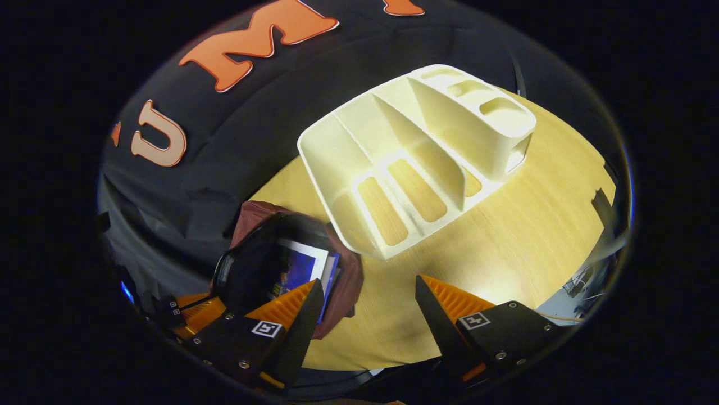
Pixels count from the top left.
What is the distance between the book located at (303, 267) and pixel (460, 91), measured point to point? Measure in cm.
~44.7 cm

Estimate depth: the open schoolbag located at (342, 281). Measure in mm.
~300 mm

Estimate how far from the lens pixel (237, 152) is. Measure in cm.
~48.4 cm

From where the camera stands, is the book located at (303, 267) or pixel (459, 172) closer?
pixel (459, 172)

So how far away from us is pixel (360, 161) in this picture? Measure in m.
~0.377 m

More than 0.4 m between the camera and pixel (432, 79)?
no

